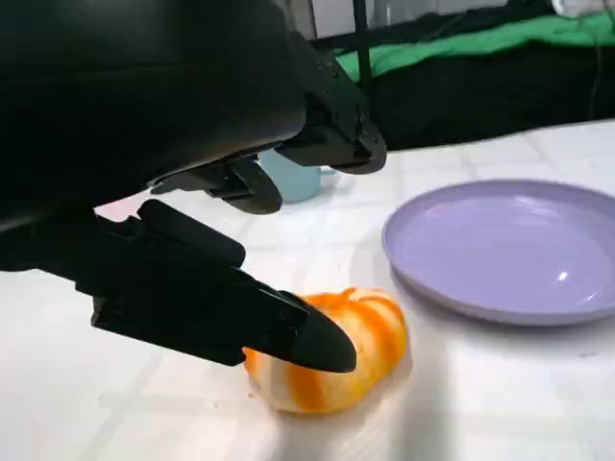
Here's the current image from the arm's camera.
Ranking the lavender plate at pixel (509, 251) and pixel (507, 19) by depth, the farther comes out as pixel (507, 19).
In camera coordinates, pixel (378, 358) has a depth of 21.8 cm.
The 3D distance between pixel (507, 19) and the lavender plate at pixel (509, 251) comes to 104.1 cm.
